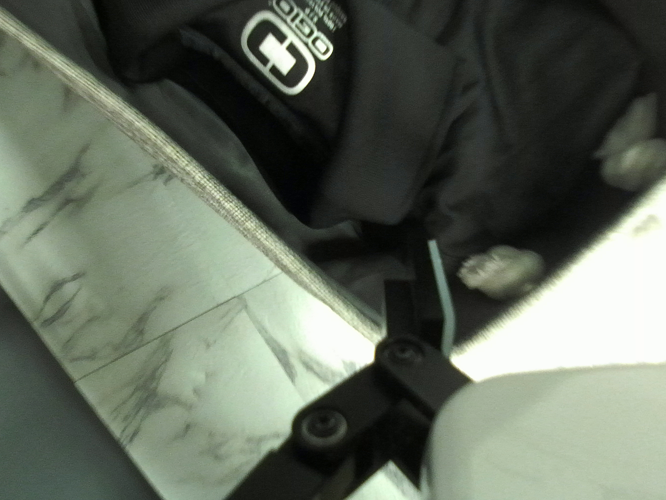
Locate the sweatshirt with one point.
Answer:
[391, 111]

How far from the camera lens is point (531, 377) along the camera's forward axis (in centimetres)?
7.4

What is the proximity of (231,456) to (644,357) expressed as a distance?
310 millimetres

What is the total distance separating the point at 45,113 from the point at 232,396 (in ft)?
0.76

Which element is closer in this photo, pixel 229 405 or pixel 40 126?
pixel 40 126

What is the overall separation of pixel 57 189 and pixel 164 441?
0.20 m

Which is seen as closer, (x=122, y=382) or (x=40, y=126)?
(x=40, y=126)

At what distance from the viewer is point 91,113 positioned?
0.34 meters

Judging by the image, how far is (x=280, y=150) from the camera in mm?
298

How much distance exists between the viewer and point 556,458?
2.43 inches

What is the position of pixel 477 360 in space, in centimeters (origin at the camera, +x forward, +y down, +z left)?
(33.7, 7.6, -10.0)

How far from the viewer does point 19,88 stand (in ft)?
1.12

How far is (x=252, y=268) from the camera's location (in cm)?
34.8

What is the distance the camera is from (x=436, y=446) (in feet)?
0.23

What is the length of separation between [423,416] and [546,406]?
1.05 inches

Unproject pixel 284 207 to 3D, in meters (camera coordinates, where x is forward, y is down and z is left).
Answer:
(0.307, -0.026, 0.029)

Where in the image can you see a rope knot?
(501, 271)

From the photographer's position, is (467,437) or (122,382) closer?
(467,437)

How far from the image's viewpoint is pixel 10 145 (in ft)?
1.16
